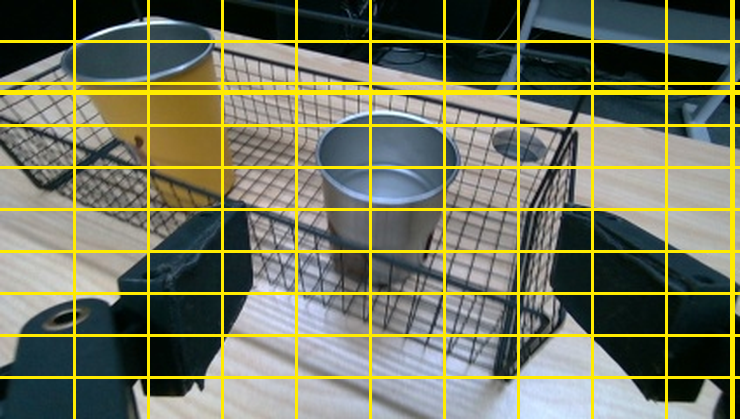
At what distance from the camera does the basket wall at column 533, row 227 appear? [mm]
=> 277
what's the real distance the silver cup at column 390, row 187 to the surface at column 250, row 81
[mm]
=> 271
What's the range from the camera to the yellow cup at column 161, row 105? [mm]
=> 220
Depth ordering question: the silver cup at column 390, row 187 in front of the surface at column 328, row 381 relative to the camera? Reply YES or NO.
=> NO
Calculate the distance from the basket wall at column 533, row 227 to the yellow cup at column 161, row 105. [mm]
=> 259
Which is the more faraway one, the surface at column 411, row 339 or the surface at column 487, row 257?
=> surface at column 487, row 257
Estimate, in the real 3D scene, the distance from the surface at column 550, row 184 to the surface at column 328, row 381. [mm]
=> 201
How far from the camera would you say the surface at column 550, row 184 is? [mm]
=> 272
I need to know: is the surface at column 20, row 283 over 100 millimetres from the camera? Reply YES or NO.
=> YES
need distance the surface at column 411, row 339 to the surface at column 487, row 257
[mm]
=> 84
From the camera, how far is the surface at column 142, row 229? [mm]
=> 279
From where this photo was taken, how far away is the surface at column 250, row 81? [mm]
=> 428
